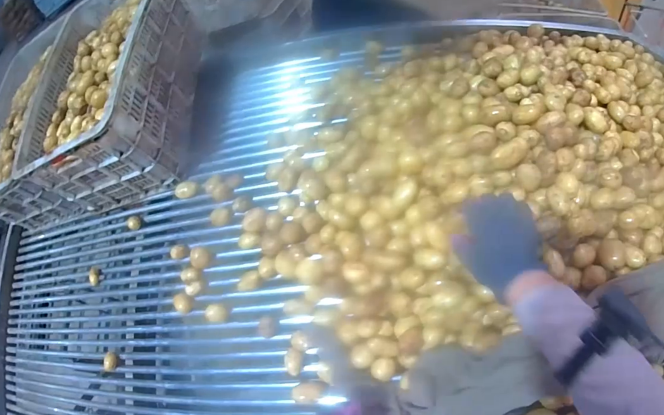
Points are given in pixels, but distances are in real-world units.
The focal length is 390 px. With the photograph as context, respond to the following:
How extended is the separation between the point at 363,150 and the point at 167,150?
0.433 meters

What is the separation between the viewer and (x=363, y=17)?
1106 millimetres

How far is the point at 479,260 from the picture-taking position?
1.344ft

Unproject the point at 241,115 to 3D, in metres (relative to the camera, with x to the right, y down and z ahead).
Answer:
(-0.228, -0.221, 0.912)

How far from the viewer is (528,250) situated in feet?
1.236

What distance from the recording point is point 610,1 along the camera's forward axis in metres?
0.958

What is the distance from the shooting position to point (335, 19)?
1.217 meters

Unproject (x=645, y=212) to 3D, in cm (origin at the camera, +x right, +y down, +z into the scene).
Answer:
(48.9, -0.7, 47.0)

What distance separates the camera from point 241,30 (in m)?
1.509

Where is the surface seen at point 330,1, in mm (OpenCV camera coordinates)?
(-49, -682, 1170)

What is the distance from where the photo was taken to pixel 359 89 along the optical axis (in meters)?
0.816

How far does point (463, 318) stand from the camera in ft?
1.752

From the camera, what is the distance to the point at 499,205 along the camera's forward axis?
1.387ft

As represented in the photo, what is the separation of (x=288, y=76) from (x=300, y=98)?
126 mm
